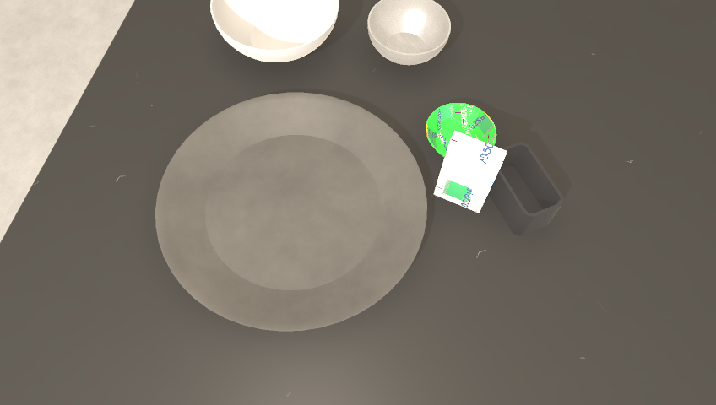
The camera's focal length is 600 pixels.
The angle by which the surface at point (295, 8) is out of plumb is 48°.
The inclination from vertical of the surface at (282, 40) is 90°.
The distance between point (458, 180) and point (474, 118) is 10.2 cm.
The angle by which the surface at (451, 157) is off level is 90°.
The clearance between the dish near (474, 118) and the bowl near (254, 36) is 13.8 cm.
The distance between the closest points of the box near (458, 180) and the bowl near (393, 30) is 13.6 cm.
